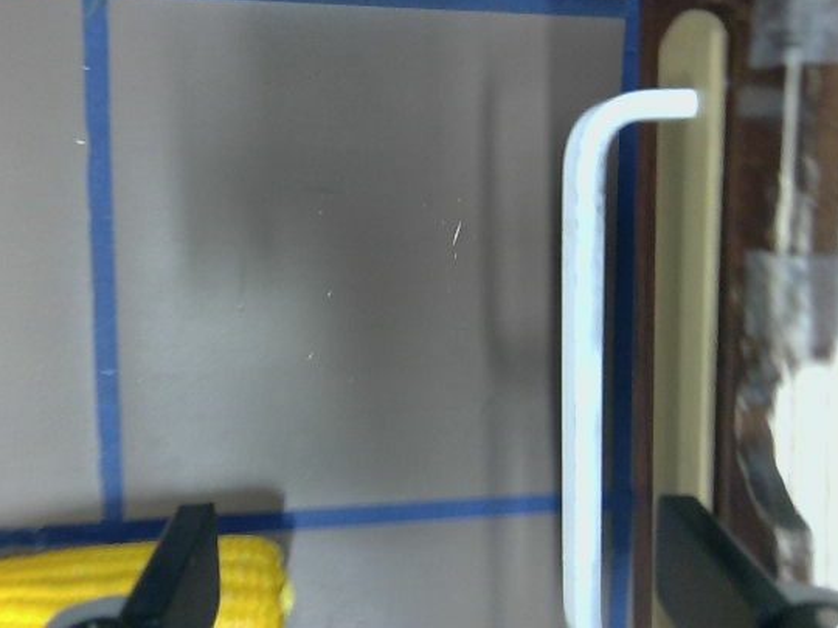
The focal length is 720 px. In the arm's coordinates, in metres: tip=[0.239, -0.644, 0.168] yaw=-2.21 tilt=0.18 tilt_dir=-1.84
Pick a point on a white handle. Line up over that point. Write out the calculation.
White handle: pixel (582, 270)
Going straight down, the gripper lands at: (343, 366)
Offset right in the picture ~ 0.048 m
Offset up in the picture ~ 0.052 m
Picture right, in the arm's axes = (cos(yaw), sin(yaw)) = (cos(-2.21), sin(-2.21)) = (-0.597, -0.803)
Picture up, in the arm's axes = (-sin(yaw), cos(yaw)) = (0.803, -0.597)
Move = offset right * picture right + offset up * picture up = 0.048 * (-0.597, -0.803) + 0.052 * (0.803, -0.597) = (0.013, -0.070) m
Goal = tip + move = (0.239, -0.644) + (0.013, -0.070) = (0.252, -0.714) m
Length of the move = sqrt(0.013**2 + (-0.070)**2) = 0.071 m
Lined up before moving (within 0.02 m)? 0.071 >= 0.02, so no
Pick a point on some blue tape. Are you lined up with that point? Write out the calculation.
Blue tape: pixel (373, 515)
Going straight down, the gripper lands at: (343, 366)
Offset right in the picture ~ 0.012 m
Offset up in the picture ~ -0.072 m
Picture right, in the arm's axes = (cos(yaw), sin(yaw)) = (cos(-2.21), sin(-2.21)) = (-0.597, -0.803)
Picture up, in the arm's axes = (-sin(yaw), cos(yaw)) = (0.803, -0.597)
Move = offset right * picture right + offset up * picture up = 0.012 * (-0.597, -0.803) + (-0.072) * (0.803, -0.597) = (-0.065, 0.033) m
Goal = tip + move = (0.239, -0.644) + (-0.065, 0.033) = (0.174, -0.611) m
Length of the move = sqrt((-0.065)**2 + 0.033**2) = 0.073 m
Lined up (within 0.02 m)? 0.073 >= 0.02, so no
